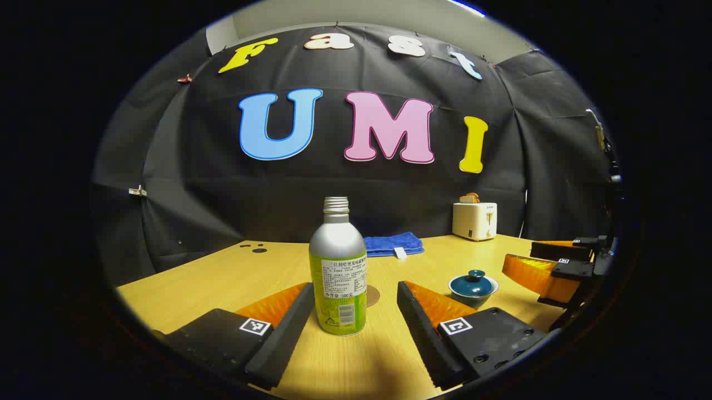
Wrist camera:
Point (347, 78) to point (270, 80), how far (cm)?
Around 30.8 cm.
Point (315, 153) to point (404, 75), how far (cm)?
Around 54.6 cm.
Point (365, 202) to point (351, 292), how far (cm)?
Around 48.3 cm.
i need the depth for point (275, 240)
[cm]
Around 60.4 cm.
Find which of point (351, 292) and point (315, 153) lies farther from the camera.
Point (315, 153).
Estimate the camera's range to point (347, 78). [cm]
Around 52.3 cm.
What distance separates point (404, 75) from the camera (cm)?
Around 54.7 cm.
